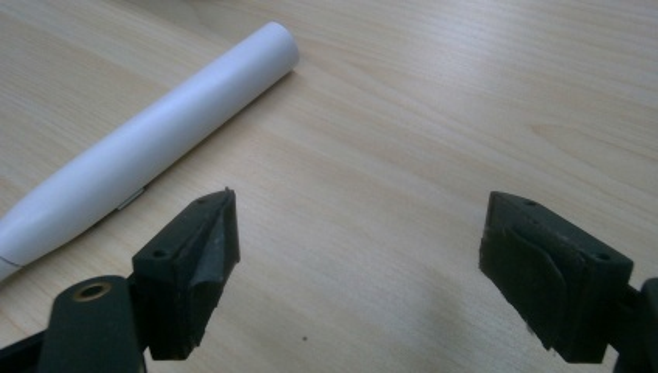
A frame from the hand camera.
> How far is pixel [550, 87] from me, looking through this camera? Use mm. No need to be exact. Just the number.
180
> What's the range from the camera to pixel [458, 76]? Use mm. No need to be exact. Just the number.
185
> Pixel [588, 173] and pixel [289, 16]: which one is nearer to the camera?
pixel [588, 173]
> please estimate depth for pixel [574, 156]
Use mm. No need to be exact. Just the number.
158
> Can you tell how far pixel [326, 317] is from the camera? Use mm. No need to be exact. Just the number.
124
